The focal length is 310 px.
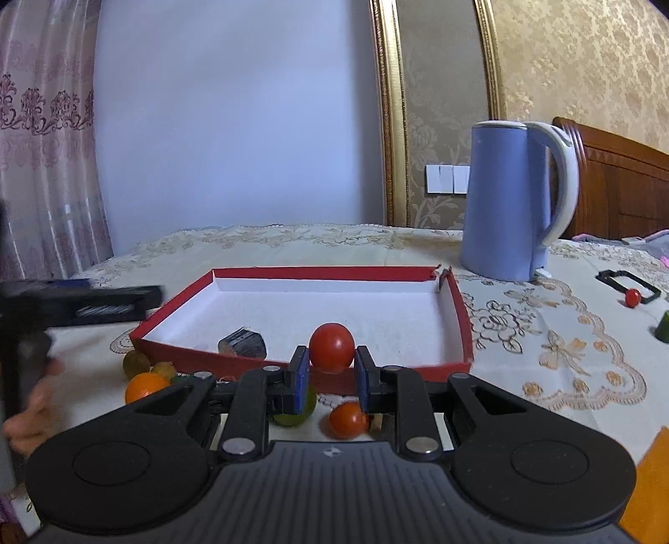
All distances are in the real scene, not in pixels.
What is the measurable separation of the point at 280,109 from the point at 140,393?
1031 millimetres

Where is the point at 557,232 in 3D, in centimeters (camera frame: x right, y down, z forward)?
(31.1, -6.6, 34.6)

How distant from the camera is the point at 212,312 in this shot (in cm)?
38.2

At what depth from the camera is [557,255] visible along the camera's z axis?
19.67 inches

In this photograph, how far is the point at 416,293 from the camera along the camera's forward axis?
38.6 cm

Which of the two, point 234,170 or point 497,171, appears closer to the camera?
point 497,171

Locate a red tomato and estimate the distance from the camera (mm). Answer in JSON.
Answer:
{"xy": [331, 347], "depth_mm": 140}

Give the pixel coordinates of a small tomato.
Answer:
(632, 296)

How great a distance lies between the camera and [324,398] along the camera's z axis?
0.779 ft

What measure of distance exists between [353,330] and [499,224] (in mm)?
265

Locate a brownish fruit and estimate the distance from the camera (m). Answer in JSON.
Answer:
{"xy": [136, 363], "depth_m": 0.253}

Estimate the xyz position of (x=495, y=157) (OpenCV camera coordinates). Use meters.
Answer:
(0.232, -0.173, 0.376)

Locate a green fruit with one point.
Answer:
(295, 420)

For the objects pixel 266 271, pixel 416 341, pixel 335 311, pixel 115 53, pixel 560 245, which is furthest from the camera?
pixel 115 53

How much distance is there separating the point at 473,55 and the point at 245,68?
2.601 ft

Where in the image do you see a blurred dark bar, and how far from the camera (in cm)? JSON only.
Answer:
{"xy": [84, 301], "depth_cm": 15.2}

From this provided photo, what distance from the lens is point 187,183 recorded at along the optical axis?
42.83 inches

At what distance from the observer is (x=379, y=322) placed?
335 mm

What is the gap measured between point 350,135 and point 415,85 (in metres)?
0.285

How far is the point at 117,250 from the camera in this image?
122.9 cm

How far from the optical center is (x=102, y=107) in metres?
0.970

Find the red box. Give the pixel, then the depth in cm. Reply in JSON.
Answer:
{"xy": [301, 274], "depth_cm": 41.5}

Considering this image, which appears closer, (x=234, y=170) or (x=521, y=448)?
(x=521, y=448)
